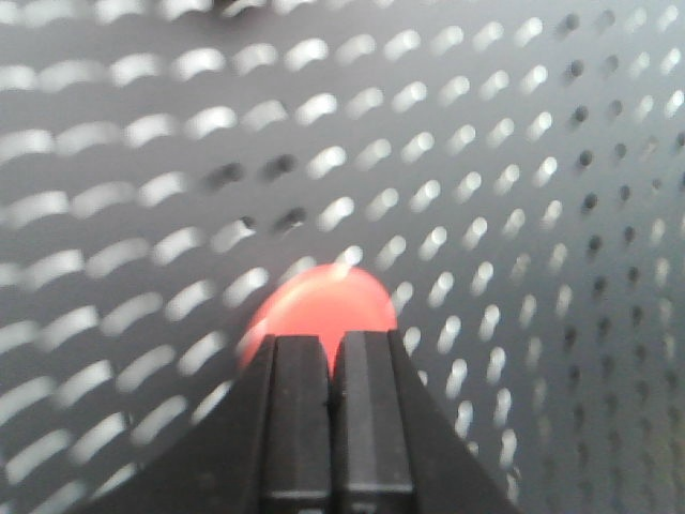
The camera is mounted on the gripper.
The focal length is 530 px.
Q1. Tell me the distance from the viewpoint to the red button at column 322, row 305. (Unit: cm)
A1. About 16.2 cm from the camera.

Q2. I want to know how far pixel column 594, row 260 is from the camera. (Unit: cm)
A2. Depth: 19.4 cm.

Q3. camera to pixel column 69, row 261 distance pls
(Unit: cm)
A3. The camera is 13.5 cm from pixel column 69, row 261.

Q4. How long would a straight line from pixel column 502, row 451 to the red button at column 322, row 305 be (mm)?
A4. I get 88 mm.

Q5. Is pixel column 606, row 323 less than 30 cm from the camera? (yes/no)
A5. yes

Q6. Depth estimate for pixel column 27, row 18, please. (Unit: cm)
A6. Its depth is about 12.8 cm.

